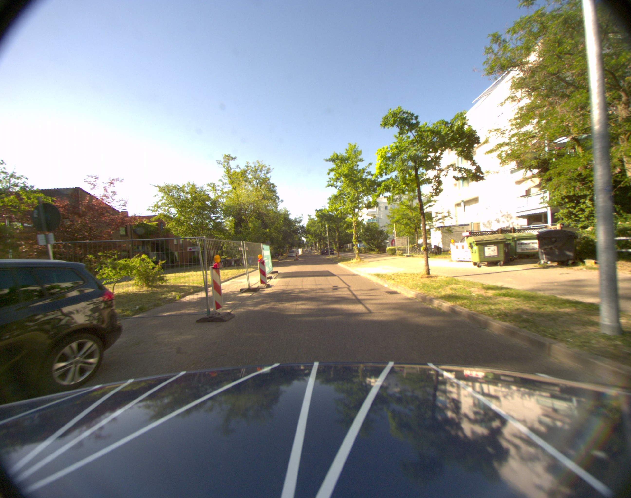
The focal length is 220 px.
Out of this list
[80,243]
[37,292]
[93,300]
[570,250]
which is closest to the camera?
[37,292]

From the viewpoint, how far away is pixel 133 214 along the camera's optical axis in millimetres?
8012

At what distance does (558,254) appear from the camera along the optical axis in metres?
8.56

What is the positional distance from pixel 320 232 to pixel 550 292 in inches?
2389

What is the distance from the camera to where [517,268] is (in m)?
9.55

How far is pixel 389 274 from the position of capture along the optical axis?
38.3ft

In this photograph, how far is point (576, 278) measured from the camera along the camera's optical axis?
690cm

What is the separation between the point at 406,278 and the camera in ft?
30.7

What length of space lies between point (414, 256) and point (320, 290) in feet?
50.1

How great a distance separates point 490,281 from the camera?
781 centimetres

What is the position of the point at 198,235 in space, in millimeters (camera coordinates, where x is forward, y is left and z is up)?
(23181, 12429, 1719)

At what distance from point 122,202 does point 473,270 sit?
14885 millimetres

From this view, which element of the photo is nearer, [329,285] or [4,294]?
[4,294]

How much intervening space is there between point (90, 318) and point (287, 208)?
61886 mm

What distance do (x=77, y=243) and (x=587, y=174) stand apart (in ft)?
67.3

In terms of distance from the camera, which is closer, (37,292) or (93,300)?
(37,292)

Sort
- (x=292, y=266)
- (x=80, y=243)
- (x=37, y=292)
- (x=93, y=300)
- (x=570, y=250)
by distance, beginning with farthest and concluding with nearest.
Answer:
(x=292, y=266) → (x=570, y=250) → (x=80, y=243) → (x=93, y=300) → (x=37, y=292)

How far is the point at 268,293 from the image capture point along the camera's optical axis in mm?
8788

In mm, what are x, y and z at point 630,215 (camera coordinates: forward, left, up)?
(10605, -14999, 1747)

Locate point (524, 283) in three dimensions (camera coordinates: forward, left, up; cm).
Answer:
(706, -660, -101)

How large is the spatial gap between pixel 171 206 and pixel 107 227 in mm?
17578

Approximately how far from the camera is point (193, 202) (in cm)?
2337

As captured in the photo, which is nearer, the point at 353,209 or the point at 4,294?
the point at 4,294
